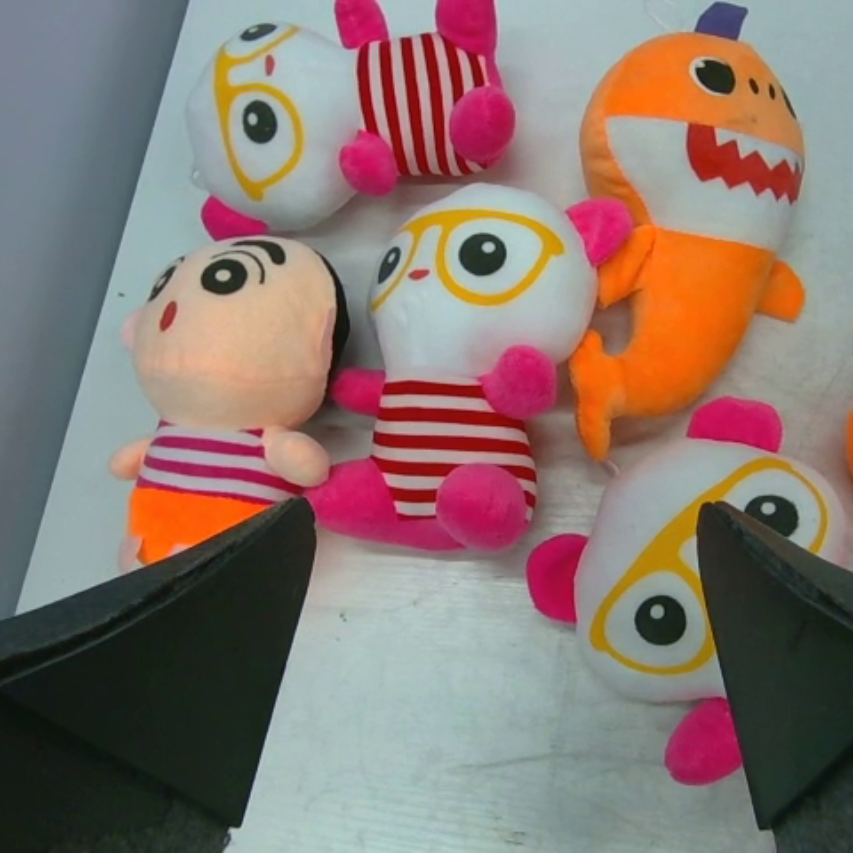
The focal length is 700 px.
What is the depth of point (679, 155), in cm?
32.4
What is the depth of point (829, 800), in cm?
8.4
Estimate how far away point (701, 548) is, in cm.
14.8
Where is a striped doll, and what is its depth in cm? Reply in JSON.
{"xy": [304, 119], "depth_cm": 36.6}
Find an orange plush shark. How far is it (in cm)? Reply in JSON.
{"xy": [690, 128], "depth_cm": 32.1}
